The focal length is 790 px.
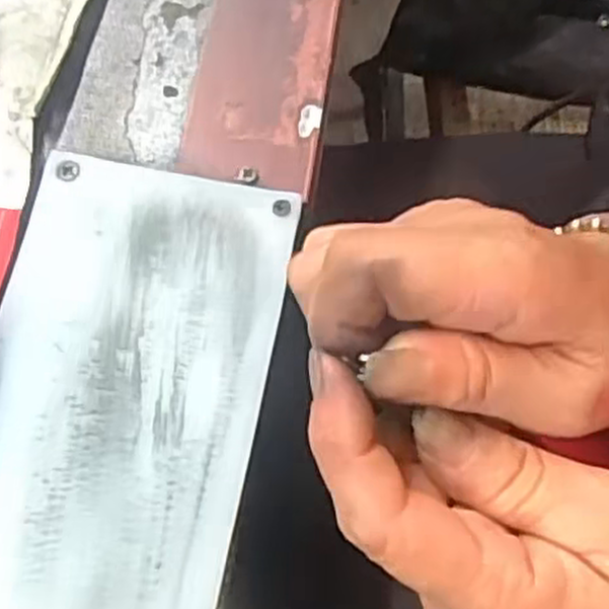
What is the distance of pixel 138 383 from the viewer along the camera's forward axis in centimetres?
25.7

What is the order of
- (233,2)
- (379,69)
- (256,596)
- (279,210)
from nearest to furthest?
1. (279,210)
2. (233,2)
3. (256,596)
4. (379,69)

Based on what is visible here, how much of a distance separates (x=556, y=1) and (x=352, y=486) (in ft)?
2.019

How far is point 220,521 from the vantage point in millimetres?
247

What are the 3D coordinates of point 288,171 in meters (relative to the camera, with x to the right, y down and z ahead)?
(-0.007, -0.049, 0.290)

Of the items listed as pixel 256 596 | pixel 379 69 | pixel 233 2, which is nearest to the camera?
pixel 233 2

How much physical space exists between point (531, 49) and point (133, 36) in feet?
1.557

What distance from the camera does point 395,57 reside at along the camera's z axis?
28.25 inches

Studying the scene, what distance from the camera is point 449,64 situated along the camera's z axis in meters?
0.713

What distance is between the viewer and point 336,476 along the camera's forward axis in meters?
0.194

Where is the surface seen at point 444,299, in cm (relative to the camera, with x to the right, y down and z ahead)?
(3.4, -0.2, 19.9)

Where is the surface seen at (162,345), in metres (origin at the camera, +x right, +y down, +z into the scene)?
(-0.048, 0.013, 0.261)

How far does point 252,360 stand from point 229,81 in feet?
0.363

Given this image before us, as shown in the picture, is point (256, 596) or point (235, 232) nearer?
point (235, 232)

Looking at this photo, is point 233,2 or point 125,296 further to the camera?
point 233,2

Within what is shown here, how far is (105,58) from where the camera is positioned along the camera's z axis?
303 mm

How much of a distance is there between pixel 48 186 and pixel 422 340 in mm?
152

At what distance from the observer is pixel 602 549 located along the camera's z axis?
8.04 inches

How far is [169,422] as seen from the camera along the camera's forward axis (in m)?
0.254

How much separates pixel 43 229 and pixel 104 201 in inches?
0.94

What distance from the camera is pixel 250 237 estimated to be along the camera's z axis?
10.76 inches

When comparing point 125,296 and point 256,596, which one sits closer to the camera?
point 125,296

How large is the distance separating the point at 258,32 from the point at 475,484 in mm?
192
